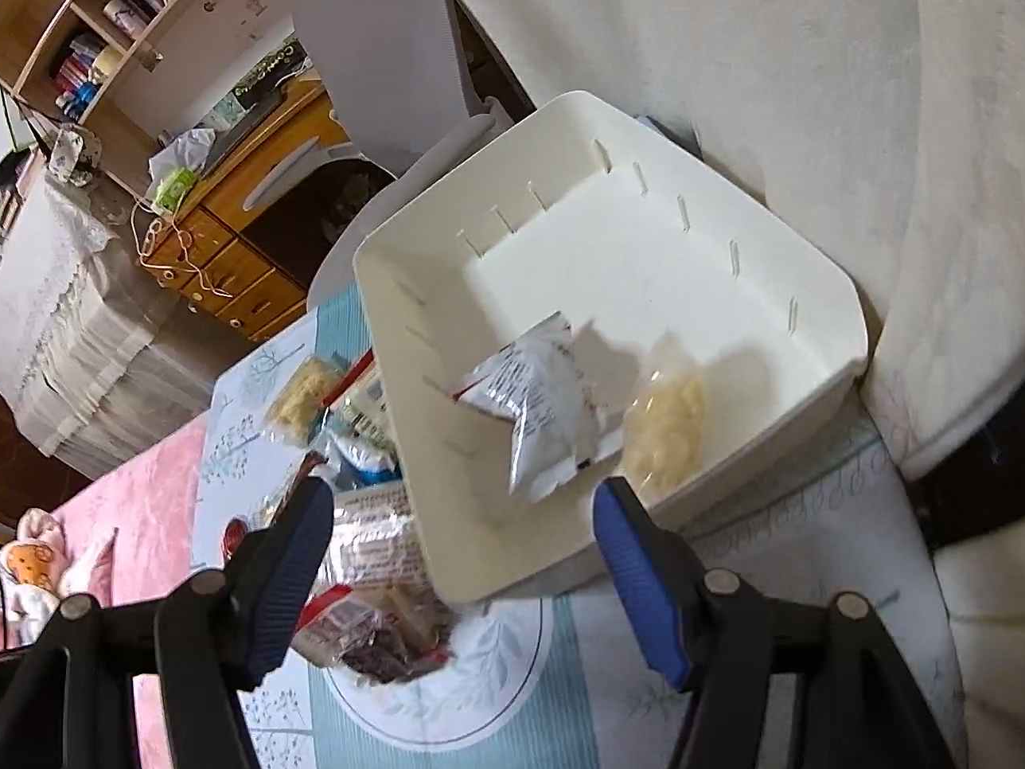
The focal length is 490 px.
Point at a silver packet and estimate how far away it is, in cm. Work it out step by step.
Position in the image: (532, 413)
Endpoints: (504, 348), (577, 472)
Apparent size = sqrt((577 - 504)^2 + (472 - 348)^2) = 144 px
True size: about 9.0 cm
Distance = focal length * true size / apparent size = 490 * 9.0 / 144 = 30.6 cm
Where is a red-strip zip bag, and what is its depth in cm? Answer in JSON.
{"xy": [373, 636], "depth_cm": 27.3}
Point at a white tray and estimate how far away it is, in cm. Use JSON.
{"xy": [620, 254], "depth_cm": 36.5}
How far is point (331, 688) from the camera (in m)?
0.311
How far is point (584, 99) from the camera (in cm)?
34.9
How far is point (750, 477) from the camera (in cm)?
22.9
